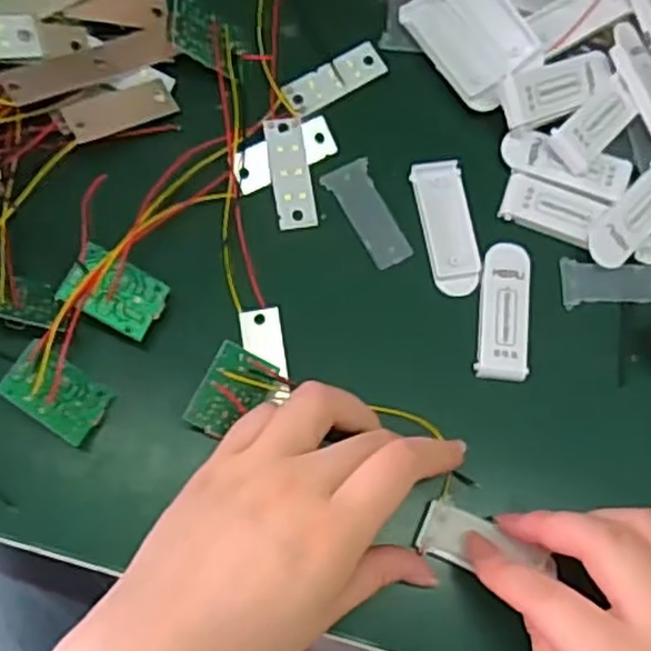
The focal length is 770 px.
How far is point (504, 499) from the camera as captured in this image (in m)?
0.304

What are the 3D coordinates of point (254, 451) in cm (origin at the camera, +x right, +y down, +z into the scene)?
(-2.5, 4.6, 27.2)

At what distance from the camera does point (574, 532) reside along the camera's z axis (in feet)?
0.864

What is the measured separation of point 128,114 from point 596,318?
21.2cm

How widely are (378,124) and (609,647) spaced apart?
0.763 feet

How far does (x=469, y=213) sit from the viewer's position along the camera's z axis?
337mm

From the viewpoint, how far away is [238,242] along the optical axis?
0.327 metres

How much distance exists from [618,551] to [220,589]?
0.135 m

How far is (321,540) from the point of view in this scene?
0.800ft

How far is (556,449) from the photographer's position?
31.6cm

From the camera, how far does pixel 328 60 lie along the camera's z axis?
36.0 centimetres

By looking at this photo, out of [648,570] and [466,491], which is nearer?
[648,570]

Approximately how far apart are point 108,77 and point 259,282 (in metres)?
0.105

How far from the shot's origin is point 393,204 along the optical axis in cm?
34.0

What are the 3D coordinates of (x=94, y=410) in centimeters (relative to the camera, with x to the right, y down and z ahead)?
(-8.9, 3.4, 29.6)

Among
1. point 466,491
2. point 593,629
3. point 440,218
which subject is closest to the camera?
point 593,629

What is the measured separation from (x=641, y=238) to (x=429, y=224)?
93 mm

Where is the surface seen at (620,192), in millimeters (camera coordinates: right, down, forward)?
(129, -55, 344)

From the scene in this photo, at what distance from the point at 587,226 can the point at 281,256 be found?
13.1cm

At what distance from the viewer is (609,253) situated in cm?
33.1

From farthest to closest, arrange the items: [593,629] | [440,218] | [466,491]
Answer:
[440,218] → [466,491] → [593,629]

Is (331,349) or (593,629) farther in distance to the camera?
(331,349)

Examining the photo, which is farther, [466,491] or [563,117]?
[563,117]
